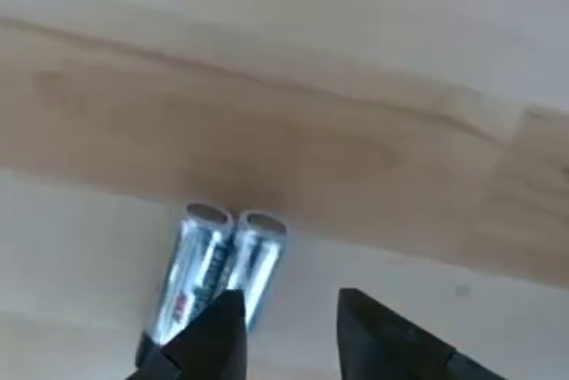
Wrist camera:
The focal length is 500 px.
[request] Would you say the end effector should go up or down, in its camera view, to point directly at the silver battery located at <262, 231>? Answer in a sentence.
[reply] Aiming the end effector at the silver battery located at <262, 231> requires, in the camera image, a move up.
